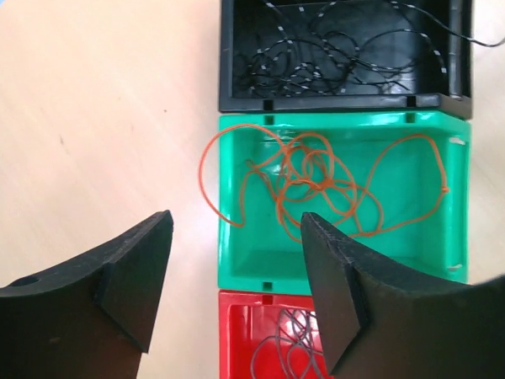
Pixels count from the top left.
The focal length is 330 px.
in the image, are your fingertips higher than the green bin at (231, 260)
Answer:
yes
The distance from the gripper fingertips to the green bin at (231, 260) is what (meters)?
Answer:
0.093 m
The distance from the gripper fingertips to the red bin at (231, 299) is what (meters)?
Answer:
0.108 m
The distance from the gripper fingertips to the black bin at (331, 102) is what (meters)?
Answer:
0.112 m
